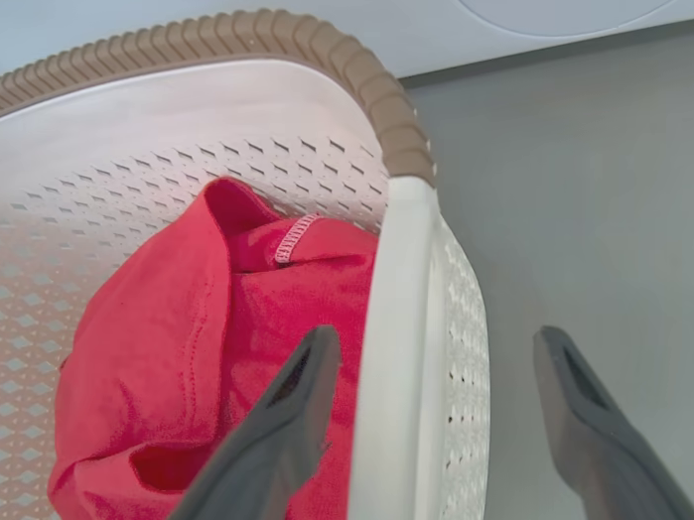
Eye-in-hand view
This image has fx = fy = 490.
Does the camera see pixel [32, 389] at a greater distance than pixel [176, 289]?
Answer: yes
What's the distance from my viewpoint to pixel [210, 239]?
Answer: From the lens, pixel [210, 239] is about 0.201 m away.
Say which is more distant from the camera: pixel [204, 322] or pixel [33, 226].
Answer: Depth comparison of pixel [204, 322] and pixel [33, 226]: the farther is pixel [33, 226].
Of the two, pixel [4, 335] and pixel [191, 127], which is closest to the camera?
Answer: Between pixel [4, 335] and pixel [191, 127], the one closer to the camera is pixel [191, 127].
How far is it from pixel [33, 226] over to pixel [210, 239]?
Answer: Pixel [33, 226] and pixel [210, 239] sit about 0.106 m from each other.
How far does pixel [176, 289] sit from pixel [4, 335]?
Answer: distance from pixel [4, 335] to pixel [176, 289] is roughly 0.119 m
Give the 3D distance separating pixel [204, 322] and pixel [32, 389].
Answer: The 3D distance between pixel [204, 322] and pixel [32, 389] comes to 0.138 m.
